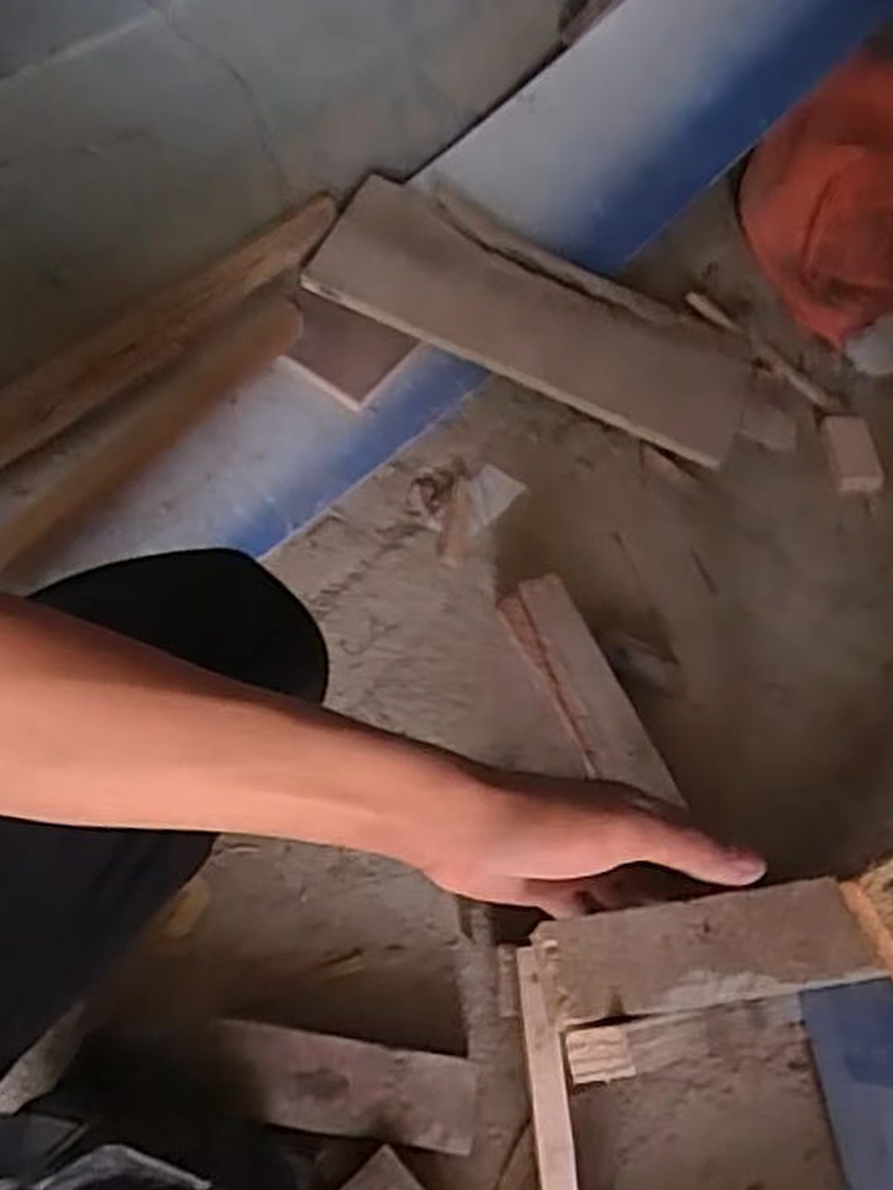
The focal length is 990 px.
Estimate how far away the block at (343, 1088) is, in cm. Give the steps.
Edges: (223, 1065), (475, 1109)
Real size: about 15.9 cm
Size in the image = sqrt((475 - 223)^2 + (1109 - 1065)^2) = 256 px
Distance from the camera = focal length * real size / size in the image = 990 * 15.9 / 256 = 61.5 cm
